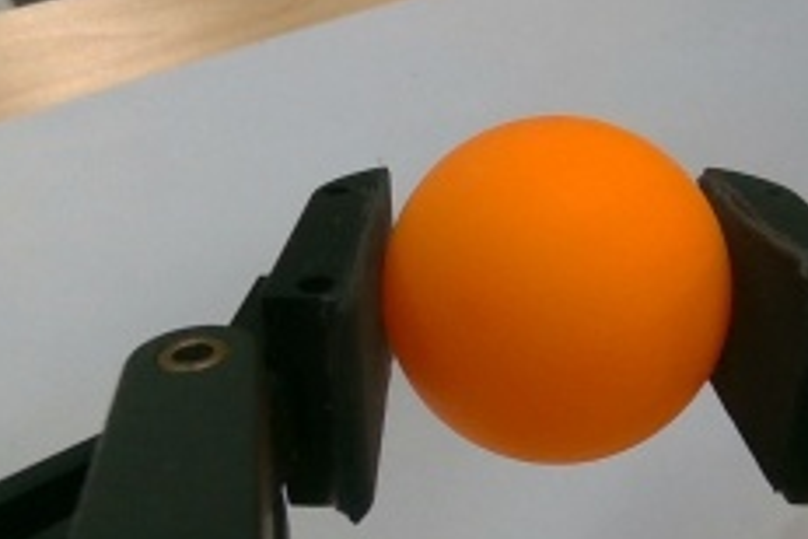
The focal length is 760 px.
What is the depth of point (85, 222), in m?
0.250
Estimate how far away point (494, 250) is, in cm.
9.1
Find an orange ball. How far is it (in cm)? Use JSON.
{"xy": [554, 271], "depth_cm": 9.0}
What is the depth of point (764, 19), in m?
0.391
